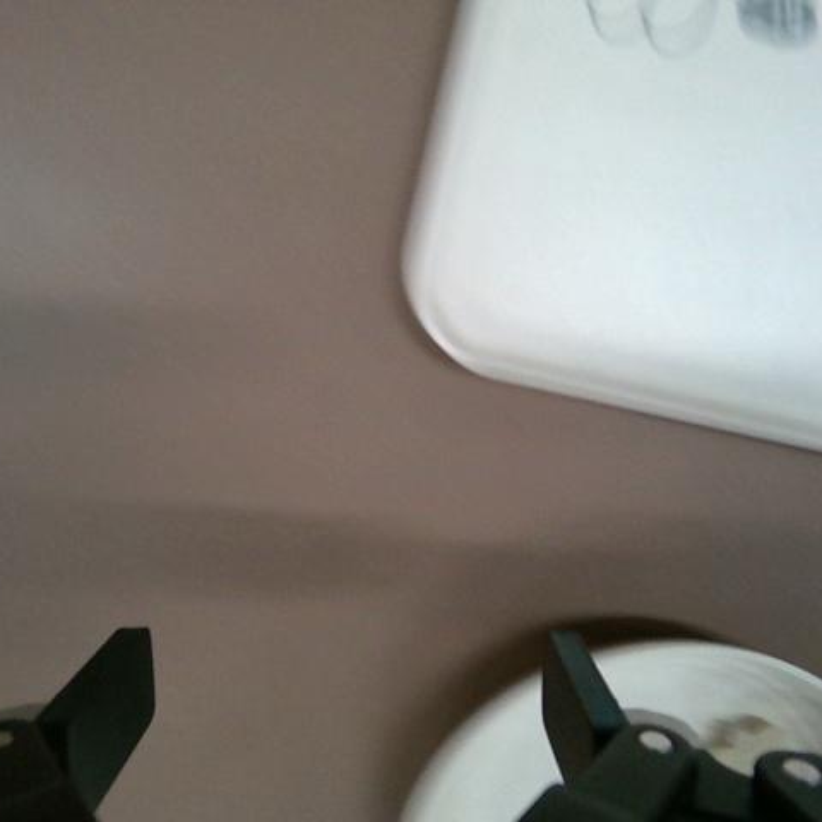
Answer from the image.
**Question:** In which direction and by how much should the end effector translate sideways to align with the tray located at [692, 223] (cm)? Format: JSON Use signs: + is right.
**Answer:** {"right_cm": 11.6}

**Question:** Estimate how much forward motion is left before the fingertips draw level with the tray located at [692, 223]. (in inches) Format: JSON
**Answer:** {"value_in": 3.1}

